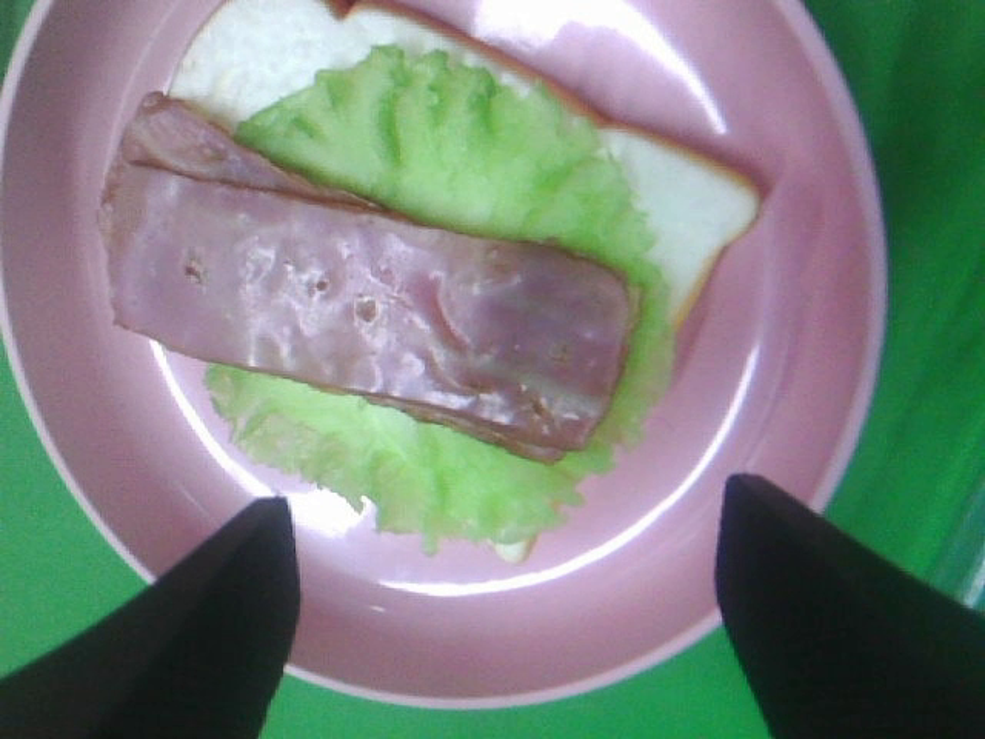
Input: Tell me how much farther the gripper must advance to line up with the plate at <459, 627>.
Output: Looks like 0.071 metres.
